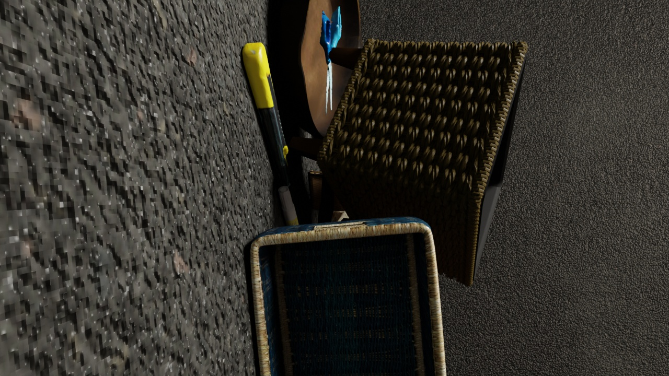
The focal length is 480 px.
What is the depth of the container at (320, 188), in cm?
77.4
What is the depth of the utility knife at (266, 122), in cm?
47.1
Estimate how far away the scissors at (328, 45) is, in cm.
56.3
